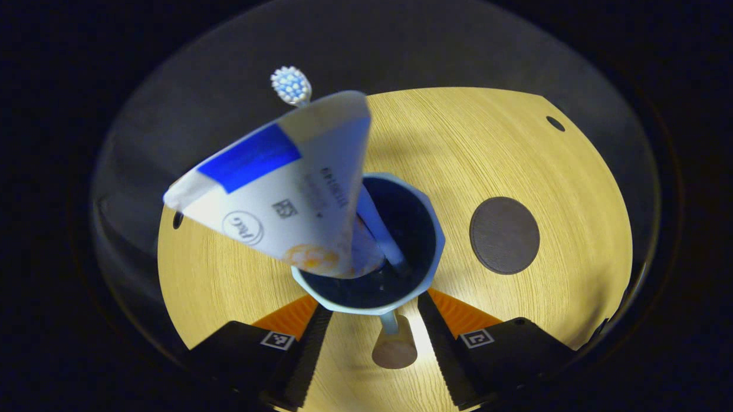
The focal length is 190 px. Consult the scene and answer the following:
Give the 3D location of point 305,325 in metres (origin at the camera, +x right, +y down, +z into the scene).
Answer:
(-0.034, 0.075, 0.081)

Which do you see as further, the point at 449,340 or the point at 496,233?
the point at 496,233

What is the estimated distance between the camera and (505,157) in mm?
231

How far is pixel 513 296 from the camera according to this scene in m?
0.152

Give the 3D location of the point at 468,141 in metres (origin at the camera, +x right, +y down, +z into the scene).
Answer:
(0.160, -0.117, 0.250)

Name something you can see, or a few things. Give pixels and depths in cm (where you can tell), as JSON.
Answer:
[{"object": "desktop", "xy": [523, 148], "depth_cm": 23.3}, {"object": "toothpaste", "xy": [282, 189]}, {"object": "coaster", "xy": [504, 234], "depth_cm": 18.7}, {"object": "cup", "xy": [431, 230]}]

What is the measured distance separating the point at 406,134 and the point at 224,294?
0.407 metres

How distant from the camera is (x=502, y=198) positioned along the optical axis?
206mm

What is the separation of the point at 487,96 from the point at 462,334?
0.488 metres

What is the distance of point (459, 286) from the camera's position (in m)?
0.174

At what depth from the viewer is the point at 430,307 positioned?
0.337 ft

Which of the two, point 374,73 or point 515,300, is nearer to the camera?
point 515,300

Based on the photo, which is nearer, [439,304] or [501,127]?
[439,304]

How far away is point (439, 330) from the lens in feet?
0.251

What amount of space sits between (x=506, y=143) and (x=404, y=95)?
0.218m

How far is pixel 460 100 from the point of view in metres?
0.295

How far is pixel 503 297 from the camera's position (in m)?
0.155

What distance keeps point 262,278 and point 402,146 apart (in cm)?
28.9
